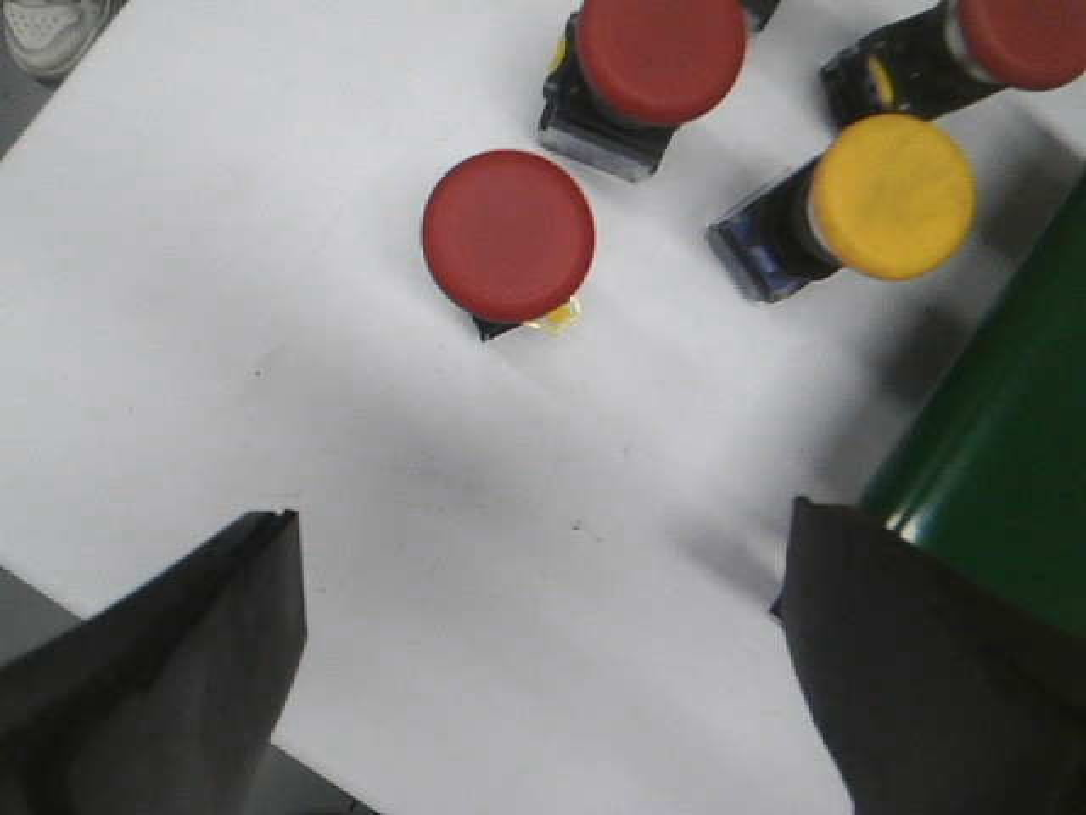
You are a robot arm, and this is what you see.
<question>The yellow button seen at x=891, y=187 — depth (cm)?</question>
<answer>~19.0 cm</answer>
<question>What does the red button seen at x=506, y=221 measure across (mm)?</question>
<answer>~37 mm</answer>
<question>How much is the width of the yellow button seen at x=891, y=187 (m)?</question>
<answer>~0.037 m</answer>
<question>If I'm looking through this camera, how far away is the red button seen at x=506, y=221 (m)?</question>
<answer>~0.180 m</answer>
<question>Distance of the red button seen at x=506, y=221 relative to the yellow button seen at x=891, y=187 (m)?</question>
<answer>~0.088 m</answer>
